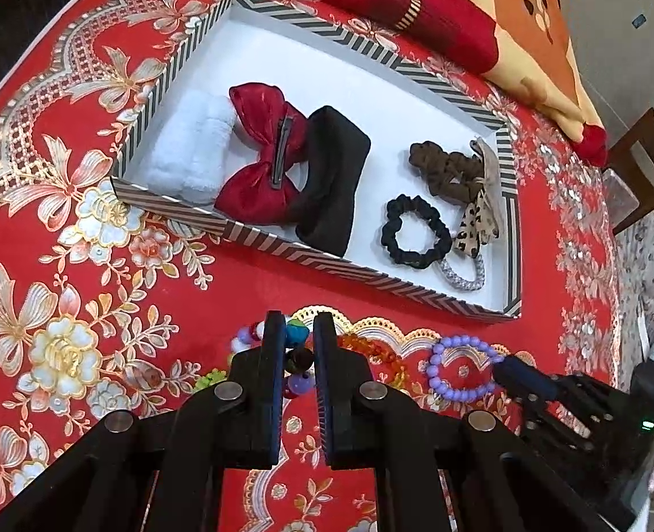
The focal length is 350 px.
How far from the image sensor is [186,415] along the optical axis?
0.220 ft

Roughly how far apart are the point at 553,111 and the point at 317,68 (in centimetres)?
42.6

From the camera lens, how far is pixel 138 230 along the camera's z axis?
0.21m

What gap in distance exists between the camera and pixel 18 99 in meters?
0.18

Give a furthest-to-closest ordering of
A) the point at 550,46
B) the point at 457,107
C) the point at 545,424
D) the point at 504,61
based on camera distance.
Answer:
the point at 550,46, the point at 504,61, the point at 457,107, the point at 545,424

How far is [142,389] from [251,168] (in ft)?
0.53

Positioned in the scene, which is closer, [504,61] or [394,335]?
[394,335]

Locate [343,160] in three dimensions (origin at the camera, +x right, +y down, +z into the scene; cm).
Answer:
(1.1, -7.1, 23.0)

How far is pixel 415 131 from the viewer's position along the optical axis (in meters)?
0.33

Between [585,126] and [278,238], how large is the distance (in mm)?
619

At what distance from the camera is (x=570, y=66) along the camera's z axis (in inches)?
19.18

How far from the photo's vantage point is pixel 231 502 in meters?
0.19

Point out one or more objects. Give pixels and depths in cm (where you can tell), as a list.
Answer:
- ruffled black scrunchie [416, 235]: 29.3 cm
- white floor [653, 60]
- leopard-print fabric tie [473, 223]
- brown scrunchie [445, 166]: 30.2 cm
- silvery coiled hair band [465, 275]
- wide black knit headband [333, 186]: 22.3 cm

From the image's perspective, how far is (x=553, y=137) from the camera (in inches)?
18.76

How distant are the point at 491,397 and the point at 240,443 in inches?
11.55

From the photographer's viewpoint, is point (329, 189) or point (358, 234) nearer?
point (329, 189)

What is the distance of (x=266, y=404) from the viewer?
7.6cm

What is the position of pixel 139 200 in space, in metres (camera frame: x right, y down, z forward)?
(-0.116, -0.040, 0.195)
